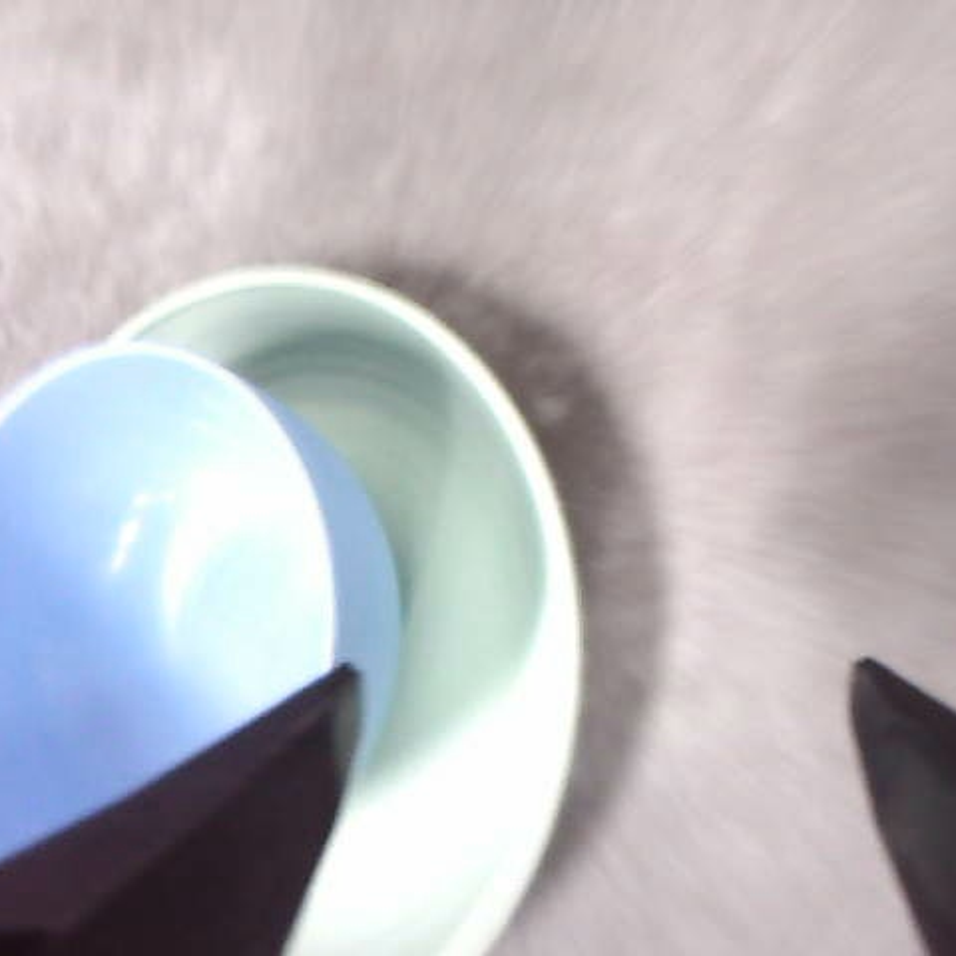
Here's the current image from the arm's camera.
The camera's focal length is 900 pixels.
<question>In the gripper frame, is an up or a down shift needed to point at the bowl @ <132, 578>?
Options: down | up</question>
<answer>down</answer>
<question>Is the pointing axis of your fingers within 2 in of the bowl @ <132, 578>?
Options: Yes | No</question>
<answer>No</answer>
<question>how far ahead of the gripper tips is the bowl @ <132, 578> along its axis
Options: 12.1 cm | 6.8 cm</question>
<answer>12.1 cm</answer>
